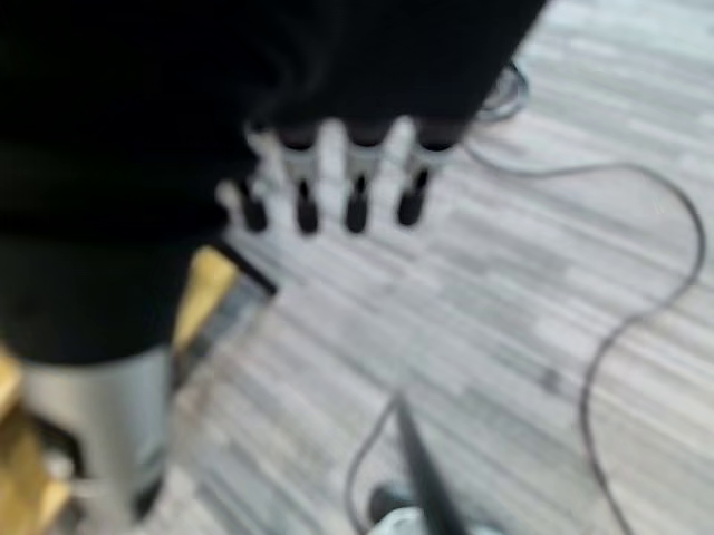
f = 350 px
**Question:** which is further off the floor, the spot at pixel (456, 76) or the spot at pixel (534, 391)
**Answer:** spot at pixel (456, 76)

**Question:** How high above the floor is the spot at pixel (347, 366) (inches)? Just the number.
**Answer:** 0.0

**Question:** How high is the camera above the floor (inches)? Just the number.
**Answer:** 25.7

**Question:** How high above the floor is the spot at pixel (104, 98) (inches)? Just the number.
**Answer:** 24.6

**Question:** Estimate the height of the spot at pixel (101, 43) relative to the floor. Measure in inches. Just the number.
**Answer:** 24.8

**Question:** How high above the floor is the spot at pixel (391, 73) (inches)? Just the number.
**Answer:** 23.6

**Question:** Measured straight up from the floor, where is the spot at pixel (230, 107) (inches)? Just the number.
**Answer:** 24.2

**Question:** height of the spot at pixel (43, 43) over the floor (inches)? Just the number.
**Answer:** 24.9

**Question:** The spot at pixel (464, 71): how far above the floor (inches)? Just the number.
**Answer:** 23.4

